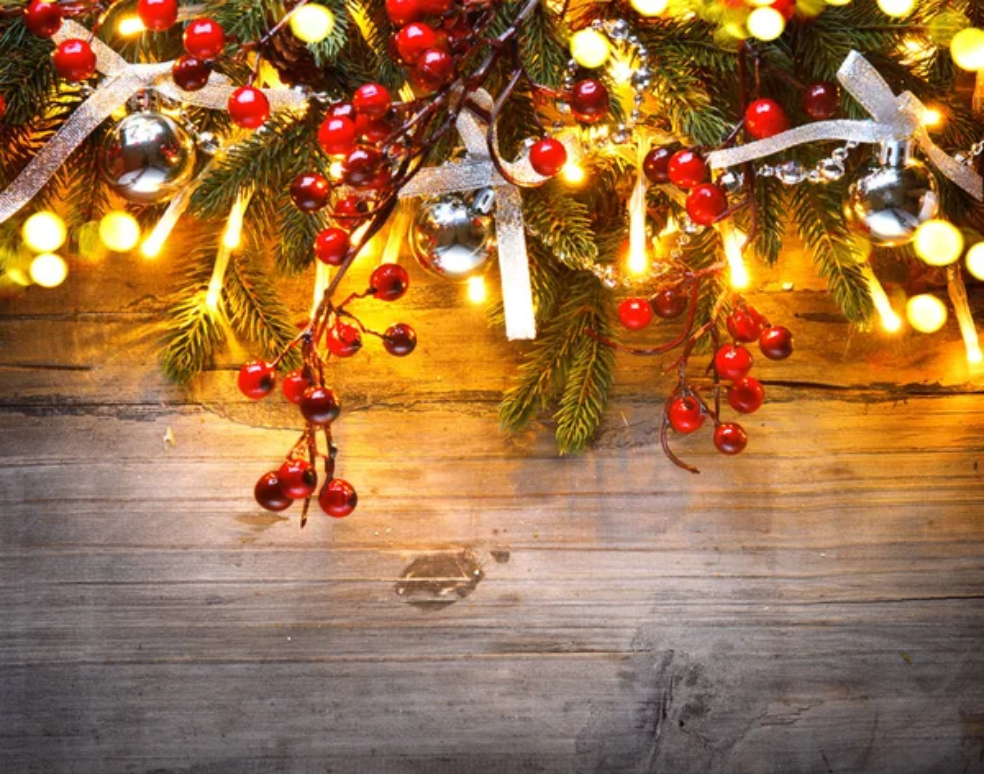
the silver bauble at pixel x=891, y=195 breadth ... 2.9 centimeters.
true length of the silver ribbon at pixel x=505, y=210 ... 7.9 centimeters.
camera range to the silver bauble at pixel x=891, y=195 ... 49.2 centimeters.
